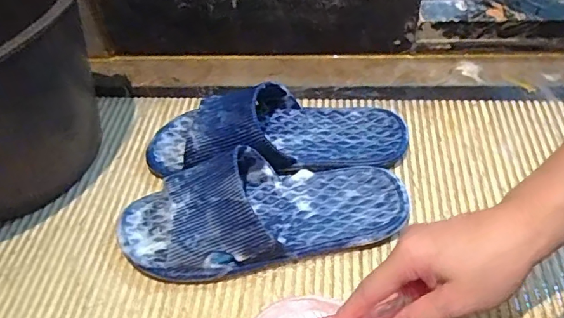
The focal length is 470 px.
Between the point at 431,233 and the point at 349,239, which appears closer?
the point at 431,233

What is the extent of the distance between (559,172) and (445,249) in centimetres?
8.7

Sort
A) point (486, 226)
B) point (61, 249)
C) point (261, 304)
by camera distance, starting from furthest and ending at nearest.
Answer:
point (61, 249) > point (261, 304) > point (486, 226)

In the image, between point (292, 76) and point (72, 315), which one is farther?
point (292, 76)

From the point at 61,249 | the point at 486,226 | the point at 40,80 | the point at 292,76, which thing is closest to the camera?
the point at 486,226

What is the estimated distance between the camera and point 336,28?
2.082 feet

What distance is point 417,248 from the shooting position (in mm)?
314

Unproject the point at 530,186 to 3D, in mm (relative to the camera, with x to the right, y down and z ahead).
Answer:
(164, 18, 311)

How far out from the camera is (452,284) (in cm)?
30.0

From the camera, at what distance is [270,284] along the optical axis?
16.80 inches

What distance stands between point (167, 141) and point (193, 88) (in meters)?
0.129

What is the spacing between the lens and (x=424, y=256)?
31.0 cm

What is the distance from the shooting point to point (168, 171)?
0.510 metres

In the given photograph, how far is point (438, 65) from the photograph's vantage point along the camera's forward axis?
2.073 feet

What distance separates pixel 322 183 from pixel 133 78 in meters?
0.341

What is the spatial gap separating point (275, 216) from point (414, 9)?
0.329m

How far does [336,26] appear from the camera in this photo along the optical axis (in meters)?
0.632

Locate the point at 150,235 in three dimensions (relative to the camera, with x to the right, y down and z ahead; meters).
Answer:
(-0.127, 0.074, 0.460)

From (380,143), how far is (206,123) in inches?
7.36

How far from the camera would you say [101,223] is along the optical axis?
1.593 feet

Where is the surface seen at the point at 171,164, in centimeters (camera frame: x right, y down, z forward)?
(-12.0, 0.6, 51.6)

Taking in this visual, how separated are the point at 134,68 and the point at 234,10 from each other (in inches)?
6.82
